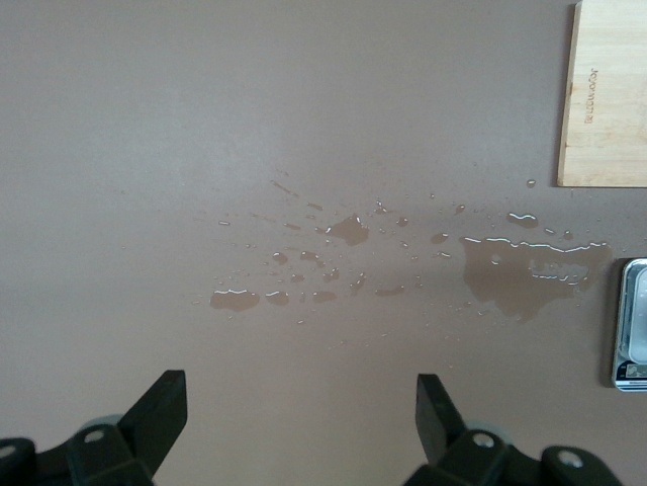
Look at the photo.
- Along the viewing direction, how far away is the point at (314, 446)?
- ~24.8 inches
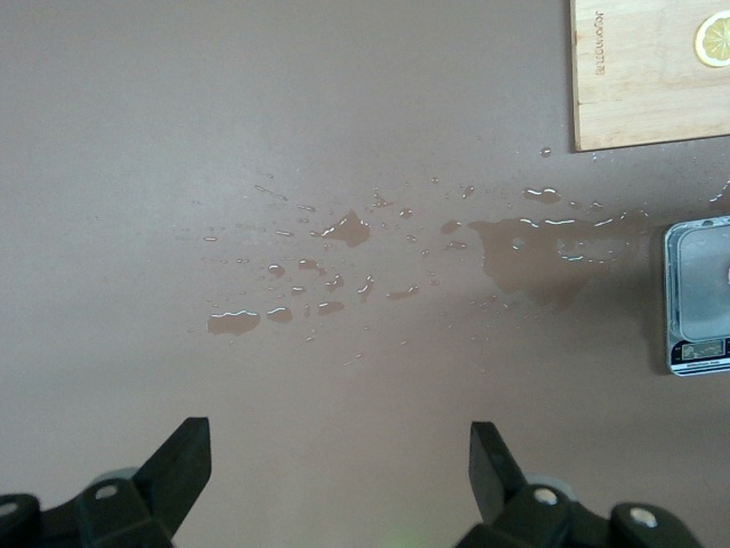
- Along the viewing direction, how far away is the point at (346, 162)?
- ~22.0 inches
